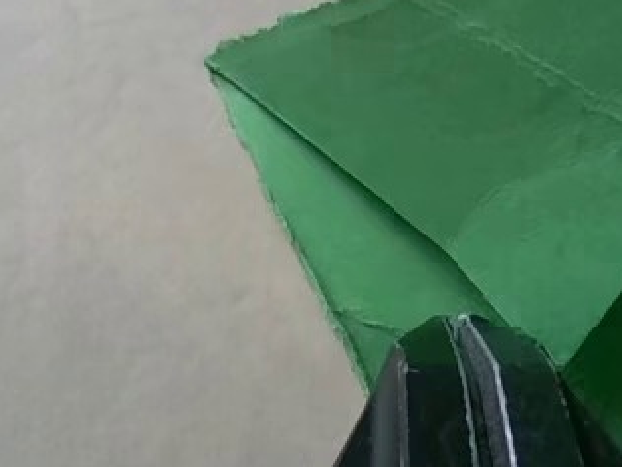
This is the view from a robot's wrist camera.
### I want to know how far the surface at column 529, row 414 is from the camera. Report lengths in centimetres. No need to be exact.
~7 centimetres

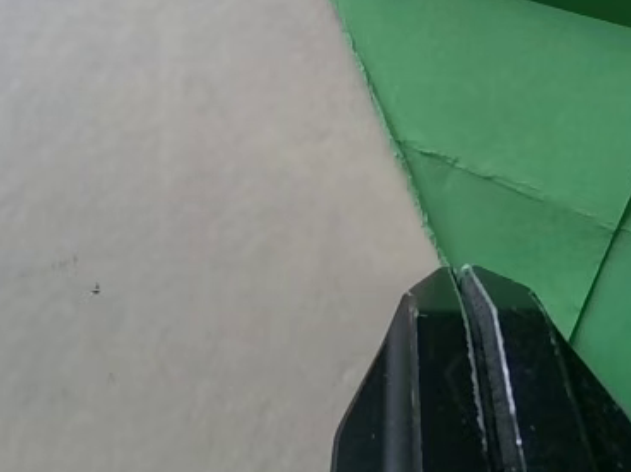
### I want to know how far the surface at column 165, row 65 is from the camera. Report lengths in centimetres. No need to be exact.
~12 centimetres

